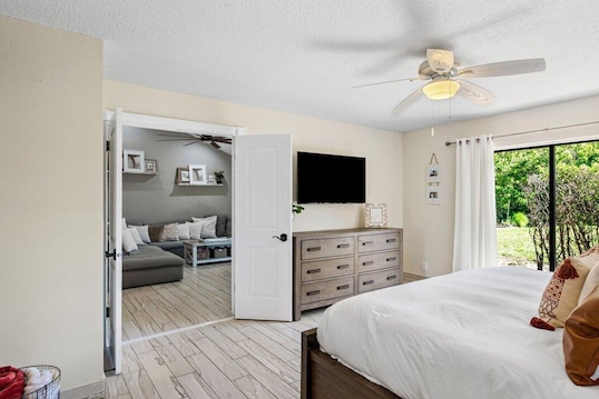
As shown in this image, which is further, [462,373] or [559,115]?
[559,115]

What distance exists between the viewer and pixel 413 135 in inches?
215

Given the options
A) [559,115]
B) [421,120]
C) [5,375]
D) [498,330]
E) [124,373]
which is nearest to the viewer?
[498,330]

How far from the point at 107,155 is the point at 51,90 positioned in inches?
27.9

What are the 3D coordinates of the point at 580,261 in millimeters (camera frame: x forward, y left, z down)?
(1614, -1417, 314)

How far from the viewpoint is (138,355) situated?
301 centimetres

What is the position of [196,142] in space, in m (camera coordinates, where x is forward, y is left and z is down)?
(8.08, 2.43, -1.35)

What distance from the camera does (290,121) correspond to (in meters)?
4.43

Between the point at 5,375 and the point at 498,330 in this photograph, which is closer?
the point at 498,330

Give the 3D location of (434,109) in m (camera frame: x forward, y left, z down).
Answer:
(4.11, -1.71, -1.14)

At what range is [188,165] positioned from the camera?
8.02 metres

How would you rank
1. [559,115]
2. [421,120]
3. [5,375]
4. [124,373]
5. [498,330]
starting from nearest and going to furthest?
[498,330]
[5,375]
[124,373]
[559,115]
[421,120]

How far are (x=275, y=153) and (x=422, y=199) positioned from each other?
9.10 feet

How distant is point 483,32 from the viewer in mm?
2166

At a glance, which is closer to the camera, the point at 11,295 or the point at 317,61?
the point at 11,295

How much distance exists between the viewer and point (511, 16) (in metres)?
1.96

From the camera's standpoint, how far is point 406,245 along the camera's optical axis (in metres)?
5.57

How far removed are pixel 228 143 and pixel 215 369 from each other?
18.6 feet

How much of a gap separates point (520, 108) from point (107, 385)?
198 inches

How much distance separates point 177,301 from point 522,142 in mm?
4891

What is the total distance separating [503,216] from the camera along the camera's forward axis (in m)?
4.48

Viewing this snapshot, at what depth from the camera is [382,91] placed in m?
3.45

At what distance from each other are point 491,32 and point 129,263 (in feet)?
17.1
